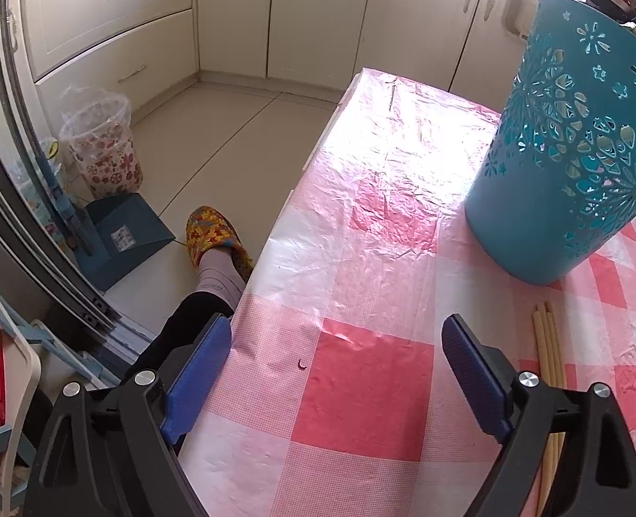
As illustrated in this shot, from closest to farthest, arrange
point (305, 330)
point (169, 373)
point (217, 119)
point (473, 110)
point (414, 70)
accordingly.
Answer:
1. point (169, 373)
2. point (305, 330)
3. point (473, 110)
4. point (414, 70)
5. point (217, 119)

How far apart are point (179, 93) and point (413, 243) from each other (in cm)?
137.9

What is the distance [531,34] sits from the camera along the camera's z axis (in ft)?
0.29

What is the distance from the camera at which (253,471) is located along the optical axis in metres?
0.09

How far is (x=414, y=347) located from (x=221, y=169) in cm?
83.7

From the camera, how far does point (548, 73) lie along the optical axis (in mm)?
84

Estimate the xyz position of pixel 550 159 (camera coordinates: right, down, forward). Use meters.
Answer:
(0.113, -0.047, 0.103)

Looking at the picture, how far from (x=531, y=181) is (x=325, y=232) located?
117 mm

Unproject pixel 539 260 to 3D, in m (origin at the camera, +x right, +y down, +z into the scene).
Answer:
(0.132, 0.003, 0.139)

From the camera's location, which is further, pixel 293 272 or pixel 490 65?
pixel 490 65

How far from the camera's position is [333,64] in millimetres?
951

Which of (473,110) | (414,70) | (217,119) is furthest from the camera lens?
(217,119)

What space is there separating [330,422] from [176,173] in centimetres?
88.7

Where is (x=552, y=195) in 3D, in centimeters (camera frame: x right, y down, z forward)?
(11.9, -3.0, 11.1)

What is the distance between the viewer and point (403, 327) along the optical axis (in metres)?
0.13

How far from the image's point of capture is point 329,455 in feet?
0.32

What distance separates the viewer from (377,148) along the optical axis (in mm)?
210

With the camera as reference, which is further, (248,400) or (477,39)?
(477,39)

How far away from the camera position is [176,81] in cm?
101.3

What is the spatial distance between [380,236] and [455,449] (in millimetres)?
120

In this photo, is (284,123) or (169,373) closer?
(169,373)

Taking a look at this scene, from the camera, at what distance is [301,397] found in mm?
109

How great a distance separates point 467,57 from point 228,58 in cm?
99.0
